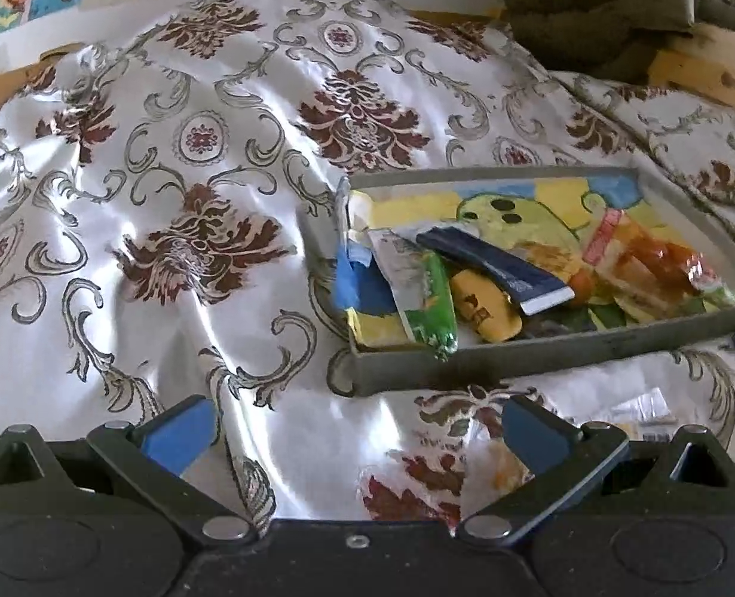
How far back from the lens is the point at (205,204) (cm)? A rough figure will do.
40cm
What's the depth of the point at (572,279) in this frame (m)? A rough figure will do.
0.30m
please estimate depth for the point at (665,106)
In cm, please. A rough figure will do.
52cm
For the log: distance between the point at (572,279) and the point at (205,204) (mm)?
326mm
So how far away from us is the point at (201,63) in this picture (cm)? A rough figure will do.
51cm
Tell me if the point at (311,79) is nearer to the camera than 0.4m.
no
